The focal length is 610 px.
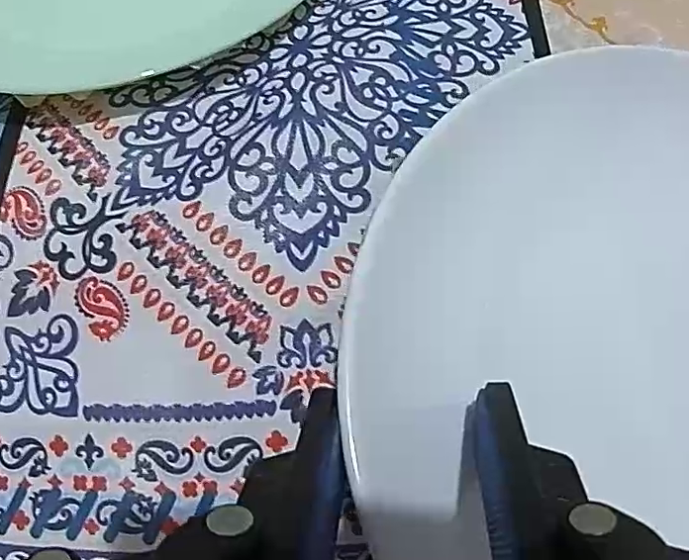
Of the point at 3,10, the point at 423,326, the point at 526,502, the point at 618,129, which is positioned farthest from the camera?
the point at 3,10

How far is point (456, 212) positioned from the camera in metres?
0.133

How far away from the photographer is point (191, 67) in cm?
18.2

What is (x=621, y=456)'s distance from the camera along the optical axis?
12.5 centimetres

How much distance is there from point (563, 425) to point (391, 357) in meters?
0.043

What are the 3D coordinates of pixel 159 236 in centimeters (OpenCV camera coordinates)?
(-5.0, -1.1, 15.8)

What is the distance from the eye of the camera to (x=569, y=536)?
71 millimetres

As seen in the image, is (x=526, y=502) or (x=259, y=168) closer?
(x=526, y=502)

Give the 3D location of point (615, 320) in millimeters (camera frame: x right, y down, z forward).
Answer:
(66, 10, 139)

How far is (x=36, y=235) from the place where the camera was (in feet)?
0.511

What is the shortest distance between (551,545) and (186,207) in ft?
0.413

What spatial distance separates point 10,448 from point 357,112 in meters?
0.132

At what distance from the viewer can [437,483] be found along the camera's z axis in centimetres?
10.9

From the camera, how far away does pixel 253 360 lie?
148 millimetres

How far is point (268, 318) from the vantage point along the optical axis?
0.151 metres

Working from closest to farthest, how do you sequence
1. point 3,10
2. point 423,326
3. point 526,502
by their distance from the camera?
point 526,502
point 423,326
point 3,10

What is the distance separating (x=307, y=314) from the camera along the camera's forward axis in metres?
0.150

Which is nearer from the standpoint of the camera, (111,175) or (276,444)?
(276,444)

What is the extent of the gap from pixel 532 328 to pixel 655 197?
57mm

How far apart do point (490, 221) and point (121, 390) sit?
99 millimetres

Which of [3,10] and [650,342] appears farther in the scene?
[3,10]

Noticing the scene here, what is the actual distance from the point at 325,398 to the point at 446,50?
116 millimetres

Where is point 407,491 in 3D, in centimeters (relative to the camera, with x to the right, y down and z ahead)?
(1.1, 3.9, 10.7)
